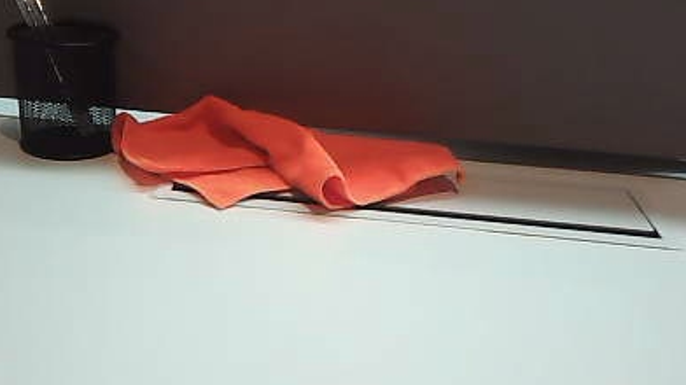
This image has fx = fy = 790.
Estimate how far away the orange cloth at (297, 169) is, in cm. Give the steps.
Real size ≈ 25.4 cm
Edges: (112, 129), (403, 192)
Size in the image = √((403 − 112)² + (192 − 129)²) = 298 px
Depth = focal length × real size ÷ size in the image = 790 × 25.4 ÷ 298 = 67.3 cm
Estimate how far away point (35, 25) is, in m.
0.680
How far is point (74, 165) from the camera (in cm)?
66.2
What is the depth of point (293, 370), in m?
0.417
